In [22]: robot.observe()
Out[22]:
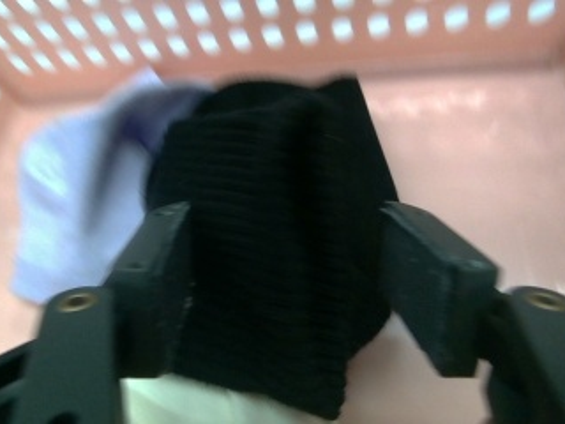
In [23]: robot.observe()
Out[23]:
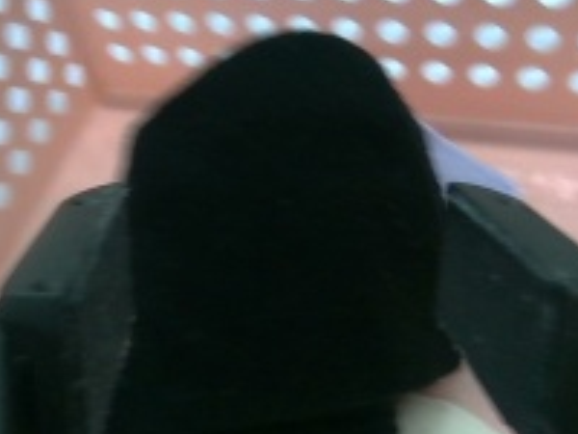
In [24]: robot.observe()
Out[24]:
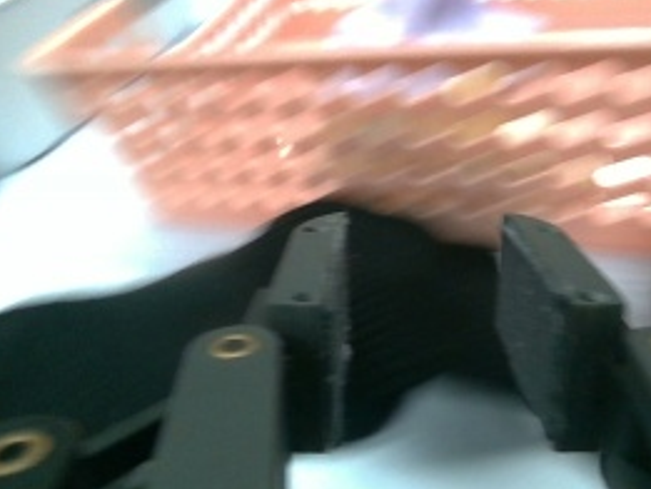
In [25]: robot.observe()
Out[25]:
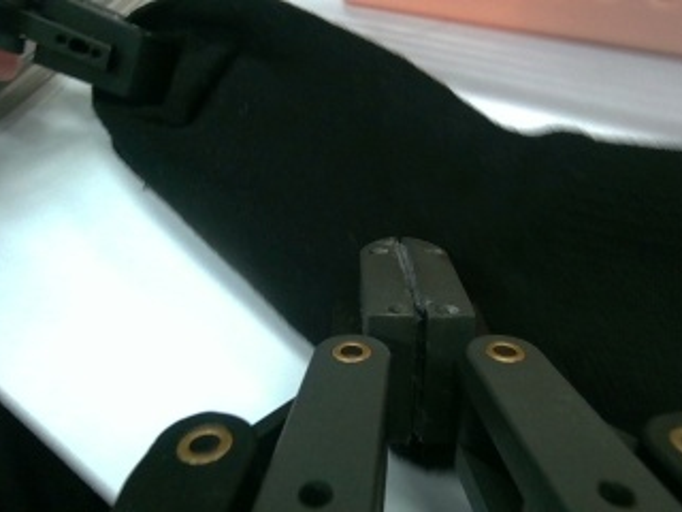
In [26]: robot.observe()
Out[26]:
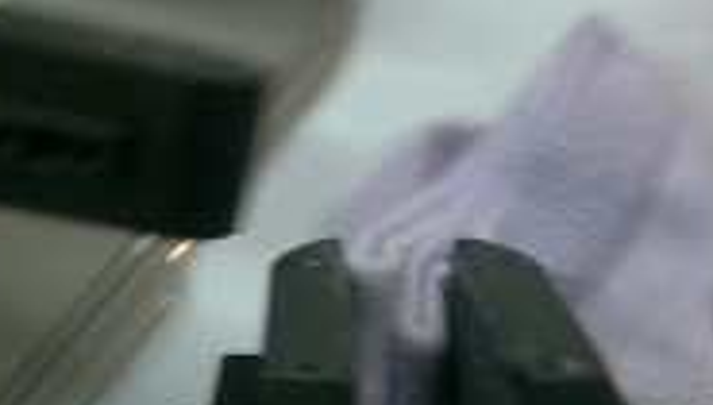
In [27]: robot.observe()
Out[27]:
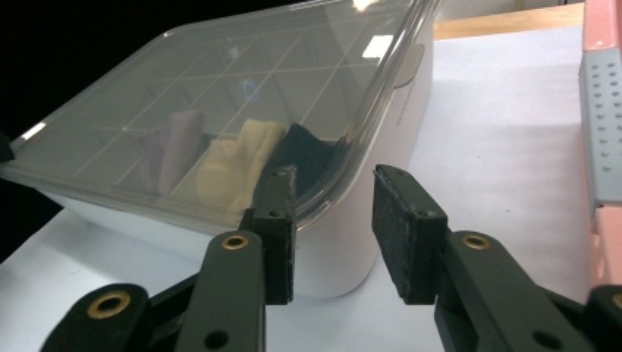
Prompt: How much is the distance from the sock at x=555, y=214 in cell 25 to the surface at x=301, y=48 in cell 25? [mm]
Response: 105

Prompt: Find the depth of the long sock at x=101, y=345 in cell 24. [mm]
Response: 199

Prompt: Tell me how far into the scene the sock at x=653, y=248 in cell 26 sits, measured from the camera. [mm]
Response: 102

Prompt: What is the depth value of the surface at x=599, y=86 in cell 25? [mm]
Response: 137

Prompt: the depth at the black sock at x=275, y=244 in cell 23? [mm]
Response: 169

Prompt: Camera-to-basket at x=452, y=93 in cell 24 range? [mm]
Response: 153

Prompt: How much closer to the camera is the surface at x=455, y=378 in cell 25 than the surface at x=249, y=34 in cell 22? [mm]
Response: 92

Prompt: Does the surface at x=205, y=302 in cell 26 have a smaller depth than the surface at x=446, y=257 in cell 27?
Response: No

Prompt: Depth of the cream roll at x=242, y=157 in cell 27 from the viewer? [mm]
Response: 179

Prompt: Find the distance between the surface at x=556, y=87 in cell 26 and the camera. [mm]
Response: 117

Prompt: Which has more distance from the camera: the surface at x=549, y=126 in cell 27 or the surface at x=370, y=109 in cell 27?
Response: surface at x=549, y=126 in cell 27

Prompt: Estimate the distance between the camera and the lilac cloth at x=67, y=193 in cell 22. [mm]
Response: 135

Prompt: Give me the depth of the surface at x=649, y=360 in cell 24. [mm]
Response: 64

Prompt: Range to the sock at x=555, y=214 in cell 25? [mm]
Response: 96

